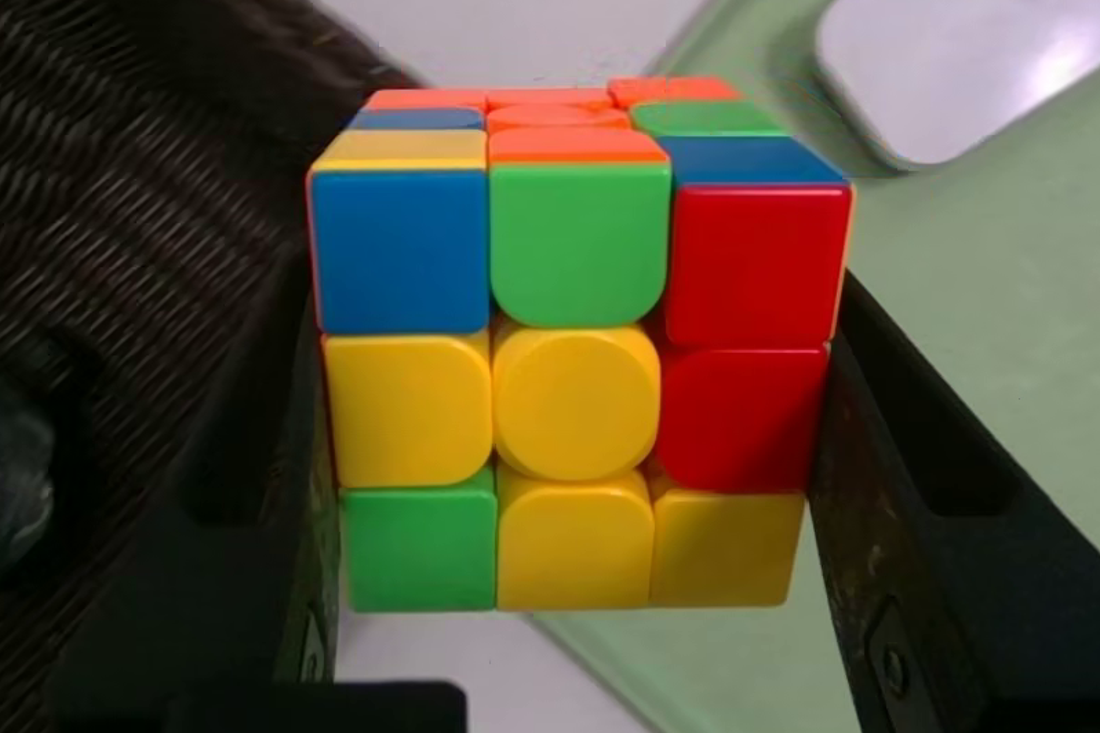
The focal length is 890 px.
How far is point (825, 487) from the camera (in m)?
0.106
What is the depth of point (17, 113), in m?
0.289
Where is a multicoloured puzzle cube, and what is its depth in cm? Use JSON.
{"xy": [578, 239], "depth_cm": 10.1}
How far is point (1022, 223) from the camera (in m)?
0.281
